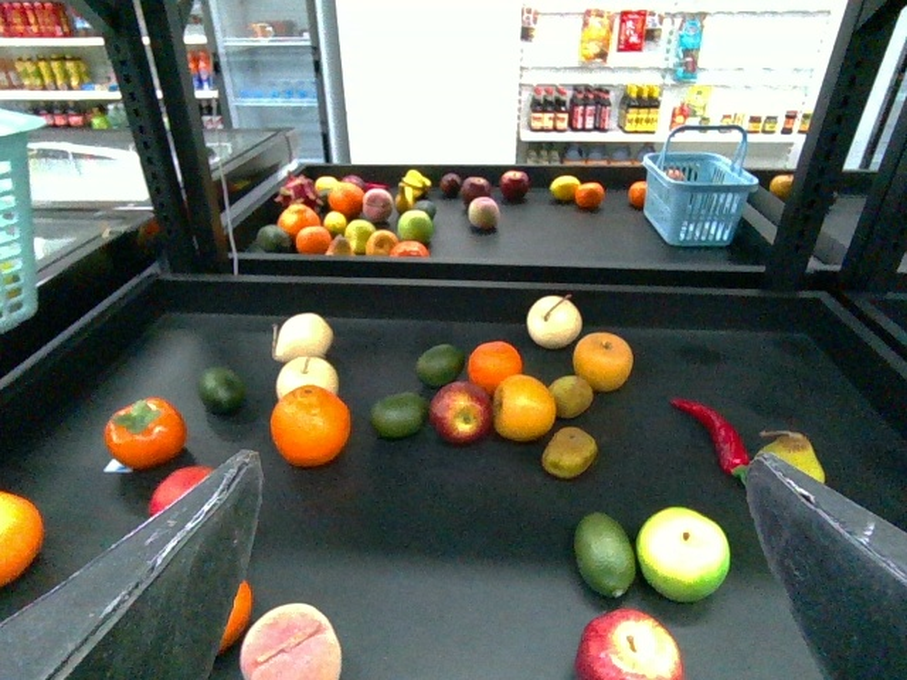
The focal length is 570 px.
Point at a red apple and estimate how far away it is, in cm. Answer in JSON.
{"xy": [625, 645], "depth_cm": 43.8}
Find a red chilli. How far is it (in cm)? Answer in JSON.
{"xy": [726, 438], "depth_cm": 70.1}
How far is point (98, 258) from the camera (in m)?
0.999
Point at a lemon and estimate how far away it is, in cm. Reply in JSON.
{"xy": [564, 184], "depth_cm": 156.8}
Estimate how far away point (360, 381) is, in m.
0.873
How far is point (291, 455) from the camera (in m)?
0.679
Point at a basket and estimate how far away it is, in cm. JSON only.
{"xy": [697, 208], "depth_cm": 124.6}
